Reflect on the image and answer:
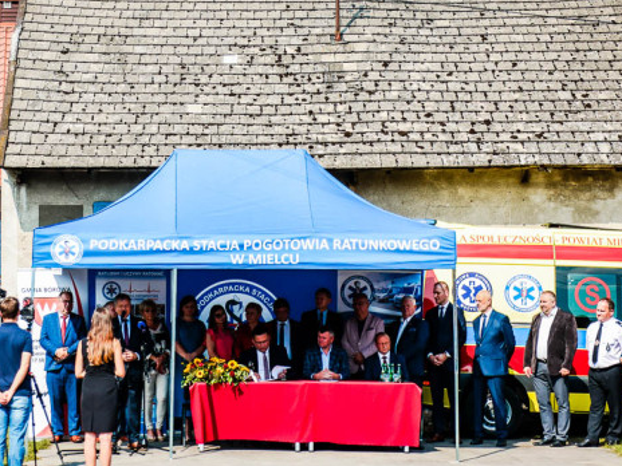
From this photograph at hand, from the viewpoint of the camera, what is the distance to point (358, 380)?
1609 cm

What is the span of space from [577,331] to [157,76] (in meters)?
9.93

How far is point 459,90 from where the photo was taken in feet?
77.4

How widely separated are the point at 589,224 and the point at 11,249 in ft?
32.0

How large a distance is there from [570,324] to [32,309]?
21.4 feet

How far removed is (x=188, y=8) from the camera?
994 inches

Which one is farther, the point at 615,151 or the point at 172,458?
the point at 615,151

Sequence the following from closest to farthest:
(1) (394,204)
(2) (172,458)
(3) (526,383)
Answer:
(2) (172,458), (3) (526,383), (1) (394,204)

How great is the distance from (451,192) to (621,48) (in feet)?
15.9

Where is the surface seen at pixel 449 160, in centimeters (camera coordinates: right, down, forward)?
(229, -122, 2217)

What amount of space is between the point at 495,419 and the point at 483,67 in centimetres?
904

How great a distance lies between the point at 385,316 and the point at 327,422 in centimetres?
256

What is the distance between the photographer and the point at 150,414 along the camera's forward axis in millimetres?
15815

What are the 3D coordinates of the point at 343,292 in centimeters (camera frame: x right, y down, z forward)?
(43, 80, 1787)

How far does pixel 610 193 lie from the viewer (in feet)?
74.6

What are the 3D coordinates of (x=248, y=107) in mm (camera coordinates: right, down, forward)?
(-1093, -2201, 23037)

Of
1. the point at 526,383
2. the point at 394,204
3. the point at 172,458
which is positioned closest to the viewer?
the point at 172,458

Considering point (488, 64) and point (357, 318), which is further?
point (488, 64)

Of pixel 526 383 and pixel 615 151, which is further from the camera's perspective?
pixel 615 151

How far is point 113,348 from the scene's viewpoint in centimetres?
1234

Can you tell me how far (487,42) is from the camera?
81.3ft

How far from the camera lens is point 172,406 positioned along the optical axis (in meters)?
14.9

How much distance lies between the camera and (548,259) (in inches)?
687
